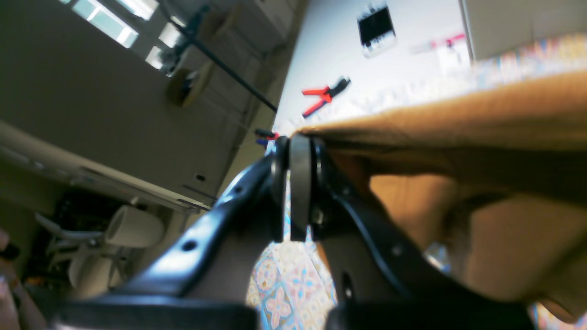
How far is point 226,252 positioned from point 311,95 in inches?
35.84

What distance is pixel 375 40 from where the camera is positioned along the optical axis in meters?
0.842

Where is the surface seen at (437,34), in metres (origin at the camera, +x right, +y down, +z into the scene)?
(0.376, -0.361, 0.669)

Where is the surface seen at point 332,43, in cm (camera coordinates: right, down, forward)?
(13.9, -51.0, 101.9)

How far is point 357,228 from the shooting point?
0.227ft

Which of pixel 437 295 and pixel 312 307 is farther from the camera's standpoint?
pixel 312 307

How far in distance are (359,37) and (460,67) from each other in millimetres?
442

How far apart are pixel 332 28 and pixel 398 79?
1.792ft

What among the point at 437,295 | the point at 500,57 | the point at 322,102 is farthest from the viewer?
the point at 322,102

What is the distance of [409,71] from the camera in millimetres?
676

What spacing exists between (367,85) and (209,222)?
77.7 centimetres

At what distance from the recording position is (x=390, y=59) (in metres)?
0.750

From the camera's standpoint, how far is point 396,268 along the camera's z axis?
5.6 cm

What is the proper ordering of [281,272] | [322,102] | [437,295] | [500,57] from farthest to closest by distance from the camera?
[322,102] > [281,272] > [500,57] > [437,295]

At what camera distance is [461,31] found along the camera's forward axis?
0.623 m

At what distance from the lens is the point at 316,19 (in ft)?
4.039

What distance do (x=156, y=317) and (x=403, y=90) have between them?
0.719 meters

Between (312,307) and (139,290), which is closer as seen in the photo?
(139,290)

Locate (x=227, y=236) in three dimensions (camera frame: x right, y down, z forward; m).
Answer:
(-0.019, 0.019, 0.068)

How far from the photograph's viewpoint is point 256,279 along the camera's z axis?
0.679 metres

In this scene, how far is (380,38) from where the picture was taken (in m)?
0.824

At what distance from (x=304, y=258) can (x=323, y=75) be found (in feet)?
2.188

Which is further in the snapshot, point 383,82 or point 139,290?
point 383,82
